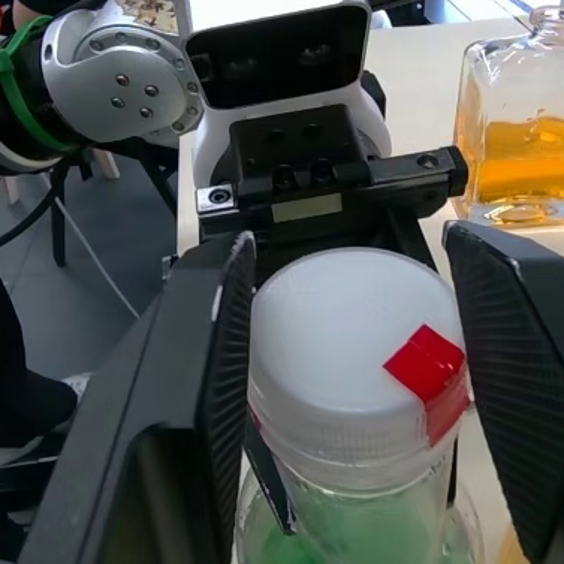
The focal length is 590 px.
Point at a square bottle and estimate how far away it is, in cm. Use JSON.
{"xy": [543, 130], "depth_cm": 36.2}
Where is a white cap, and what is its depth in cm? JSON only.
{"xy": [340, 328], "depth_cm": 9.7}
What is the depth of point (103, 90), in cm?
23.8
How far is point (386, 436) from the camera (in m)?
0.088
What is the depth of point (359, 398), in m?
0.087
